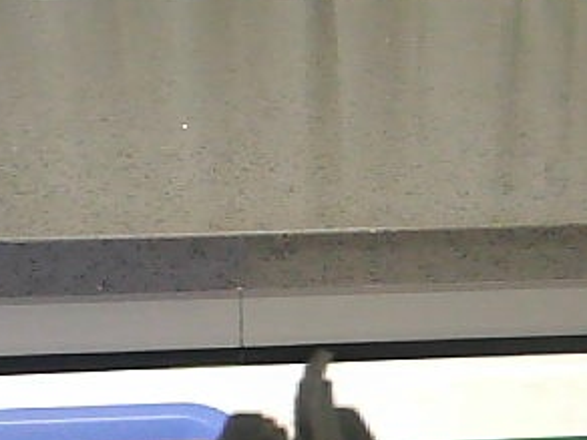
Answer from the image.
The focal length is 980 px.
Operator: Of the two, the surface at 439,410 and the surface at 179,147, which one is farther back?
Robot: Comparing the surface at 439,410 with the surface at 179,147, the object at greater depth is the surface at 179,147.
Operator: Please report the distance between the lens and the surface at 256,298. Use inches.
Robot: The distance between the lens and the surface at 256,298 is 24.1 inches.
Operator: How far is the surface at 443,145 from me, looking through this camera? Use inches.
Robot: The estimated depth of the surface at 443,145 from the camera is 28.3 inches.
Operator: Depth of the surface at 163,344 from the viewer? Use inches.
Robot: The camera sees the surface at 163,344 at a depth of 24.7 inches.
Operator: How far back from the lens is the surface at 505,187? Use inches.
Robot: As far as I can tell, the surface at 505,187 is 25.3 inches from the camera.
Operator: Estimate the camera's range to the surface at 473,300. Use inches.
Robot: The surface at 473,300 has a depth from the camera of 24.4 inches.
